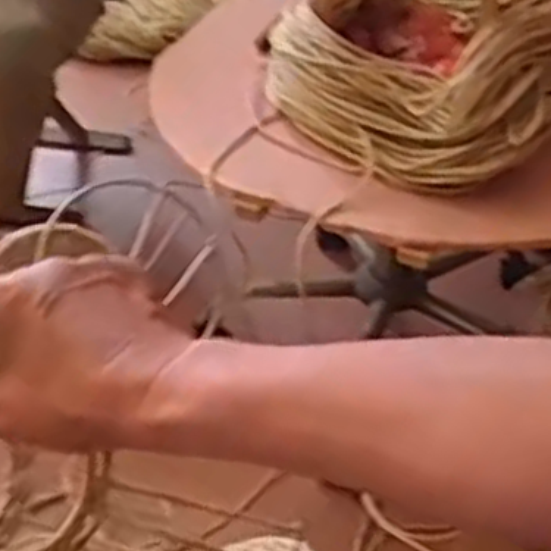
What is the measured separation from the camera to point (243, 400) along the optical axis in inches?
18.45

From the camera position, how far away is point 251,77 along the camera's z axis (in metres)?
1.22

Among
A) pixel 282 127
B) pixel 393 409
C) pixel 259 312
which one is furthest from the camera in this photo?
pixel 259 312

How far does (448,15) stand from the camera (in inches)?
46.43

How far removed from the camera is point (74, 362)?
0.51 m

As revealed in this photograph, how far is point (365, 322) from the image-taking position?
134.8 cm

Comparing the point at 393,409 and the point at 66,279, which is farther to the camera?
the point at 66,279

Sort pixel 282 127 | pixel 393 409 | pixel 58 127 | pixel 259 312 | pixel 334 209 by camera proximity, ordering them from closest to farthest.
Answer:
pixel 393 409 → pixel 334 209 → pixel 282 127 → pixel 259 312 → pixel 58 127

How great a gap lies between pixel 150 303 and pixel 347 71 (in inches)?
21.04

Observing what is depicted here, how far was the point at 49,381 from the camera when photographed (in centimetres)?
50.1

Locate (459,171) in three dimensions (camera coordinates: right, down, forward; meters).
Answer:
(0.173, -0.098, 0.997)

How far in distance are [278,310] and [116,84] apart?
706 mm

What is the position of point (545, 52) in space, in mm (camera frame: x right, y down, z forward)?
(270, -223, 1043)

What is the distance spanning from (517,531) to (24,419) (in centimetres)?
23.5

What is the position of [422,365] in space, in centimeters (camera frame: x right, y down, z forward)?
(6.3, 3.8, 45.6)

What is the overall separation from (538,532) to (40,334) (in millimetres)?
241

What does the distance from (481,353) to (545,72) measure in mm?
650

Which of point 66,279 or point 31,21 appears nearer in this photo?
point 66,279

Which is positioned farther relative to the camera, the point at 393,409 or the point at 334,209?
the point at 334,209

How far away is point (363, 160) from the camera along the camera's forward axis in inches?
40.13

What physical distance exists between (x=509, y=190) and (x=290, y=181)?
0.695 feet

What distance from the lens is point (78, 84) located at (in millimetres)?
1846

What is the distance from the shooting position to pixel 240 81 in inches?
48.45
